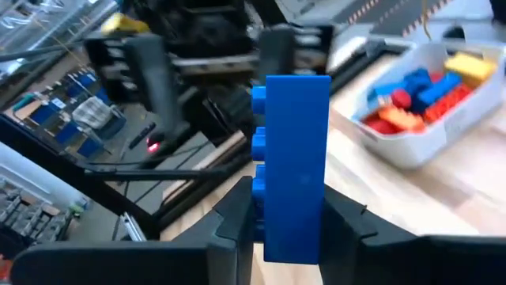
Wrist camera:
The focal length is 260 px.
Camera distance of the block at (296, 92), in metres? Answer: 0.078 metres
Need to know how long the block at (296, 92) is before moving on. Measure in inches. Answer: 2.4 inches
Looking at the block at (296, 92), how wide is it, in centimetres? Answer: 1.9 centimetres
